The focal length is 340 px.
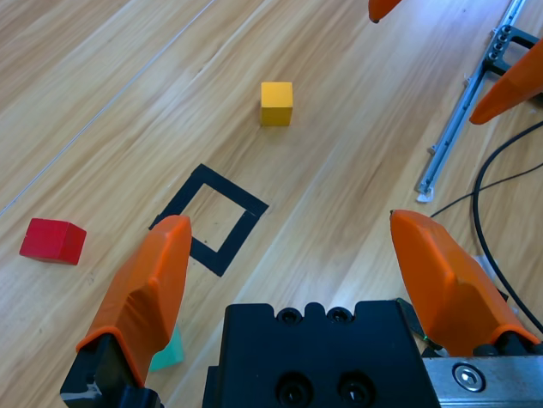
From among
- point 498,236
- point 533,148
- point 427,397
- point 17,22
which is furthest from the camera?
point 17,22

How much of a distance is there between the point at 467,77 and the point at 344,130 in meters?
0.217

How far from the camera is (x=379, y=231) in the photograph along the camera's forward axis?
0.405 meters

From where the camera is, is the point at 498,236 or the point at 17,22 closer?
the point at 498,236

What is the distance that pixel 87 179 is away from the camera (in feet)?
1.343

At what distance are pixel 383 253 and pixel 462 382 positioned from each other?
1.119 ft

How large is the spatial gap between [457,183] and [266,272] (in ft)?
0.892

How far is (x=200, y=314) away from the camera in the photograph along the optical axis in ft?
1.188

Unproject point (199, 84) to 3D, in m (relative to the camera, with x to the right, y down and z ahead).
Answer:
(-0.100, -0.165, 0.466)

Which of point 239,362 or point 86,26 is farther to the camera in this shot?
point 86,26

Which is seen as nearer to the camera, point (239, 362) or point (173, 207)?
point (239, 362)

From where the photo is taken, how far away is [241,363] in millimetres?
68

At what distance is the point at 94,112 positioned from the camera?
443 mm

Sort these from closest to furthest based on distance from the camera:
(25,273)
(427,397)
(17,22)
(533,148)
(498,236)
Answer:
(427,397) < (25,273) < (498,236) < (533,148) < (17,22)

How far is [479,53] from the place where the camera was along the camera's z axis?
0.514 metres

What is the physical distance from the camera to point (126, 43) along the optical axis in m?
0.486

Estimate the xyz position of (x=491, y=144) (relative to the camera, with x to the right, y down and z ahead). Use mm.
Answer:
(299, -81, 456)

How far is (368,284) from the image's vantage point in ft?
1.253

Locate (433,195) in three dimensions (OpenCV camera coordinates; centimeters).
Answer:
(20.5, -1.1, 42.5)

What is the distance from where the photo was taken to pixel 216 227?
397mm

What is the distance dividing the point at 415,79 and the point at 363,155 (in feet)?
0.512

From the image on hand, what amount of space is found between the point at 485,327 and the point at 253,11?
0.552 m

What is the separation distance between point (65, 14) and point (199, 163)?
32.7 centimetres
